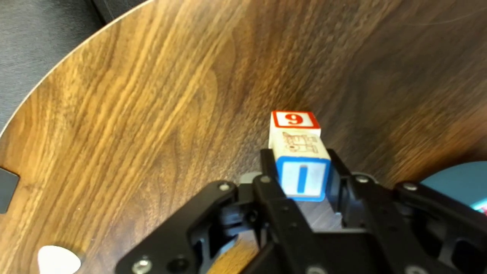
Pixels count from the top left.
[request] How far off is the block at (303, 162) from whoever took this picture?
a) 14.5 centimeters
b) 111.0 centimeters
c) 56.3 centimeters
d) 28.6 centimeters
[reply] a
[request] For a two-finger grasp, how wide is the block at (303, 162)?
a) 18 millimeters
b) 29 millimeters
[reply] b
